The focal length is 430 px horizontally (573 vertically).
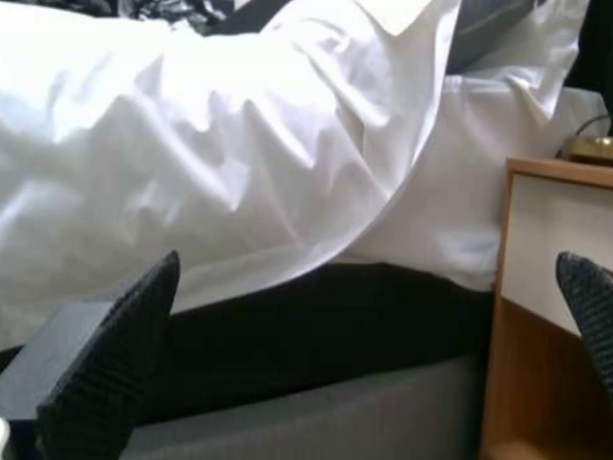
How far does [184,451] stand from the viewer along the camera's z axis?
0.534m

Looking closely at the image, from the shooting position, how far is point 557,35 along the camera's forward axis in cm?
72.4

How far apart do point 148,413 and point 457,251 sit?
0.468 metres

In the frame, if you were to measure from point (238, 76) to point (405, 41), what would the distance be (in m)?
0.184

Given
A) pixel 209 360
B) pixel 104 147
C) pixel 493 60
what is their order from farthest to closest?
pixel 493 60 → pixel 209 360 → pixel 104 147

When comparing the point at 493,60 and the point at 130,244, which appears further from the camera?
the point at 493,60

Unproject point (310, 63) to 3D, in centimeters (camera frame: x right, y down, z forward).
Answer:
(0.6, -13.7, 48.0)

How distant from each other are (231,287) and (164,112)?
154mm

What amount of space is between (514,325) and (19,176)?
709 mm

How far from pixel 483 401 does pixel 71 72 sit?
74.1cm

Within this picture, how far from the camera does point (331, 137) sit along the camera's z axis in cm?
47.9

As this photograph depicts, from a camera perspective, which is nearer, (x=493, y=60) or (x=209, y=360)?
(x=209, y=360)

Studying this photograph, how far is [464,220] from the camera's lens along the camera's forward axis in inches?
25.95

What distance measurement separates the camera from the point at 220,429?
0.556 meters

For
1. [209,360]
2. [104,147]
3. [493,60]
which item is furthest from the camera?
[493,60]

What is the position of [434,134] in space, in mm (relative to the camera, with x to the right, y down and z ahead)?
(185, -102, 616)

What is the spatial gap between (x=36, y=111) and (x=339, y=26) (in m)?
0.300

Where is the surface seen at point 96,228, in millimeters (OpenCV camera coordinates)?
(-201, 0, 429)

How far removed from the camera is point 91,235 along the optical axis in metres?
0.429

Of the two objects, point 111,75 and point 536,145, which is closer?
point 111,75

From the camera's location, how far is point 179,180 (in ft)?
1.456

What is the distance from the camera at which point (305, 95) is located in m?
0.475

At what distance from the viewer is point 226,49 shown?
18.61 inches
